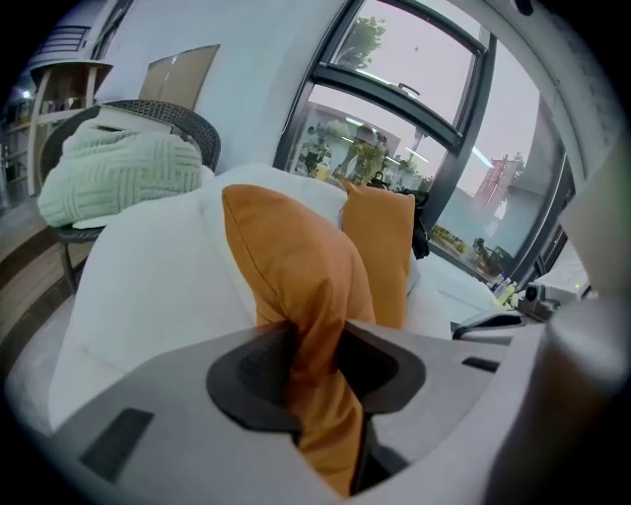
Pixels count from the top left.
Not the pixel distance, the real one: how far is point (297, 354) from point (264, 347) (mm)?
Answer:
39
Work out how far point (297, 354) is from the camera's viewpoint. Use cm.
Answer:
9.6
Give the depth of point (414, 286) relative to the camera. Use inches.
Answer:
17.0
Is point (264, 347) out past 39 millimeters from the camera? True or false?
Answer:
true
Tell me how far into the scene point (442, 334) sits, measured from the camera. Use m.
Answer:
0.307
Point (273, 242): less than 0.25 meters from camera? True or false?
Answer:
true
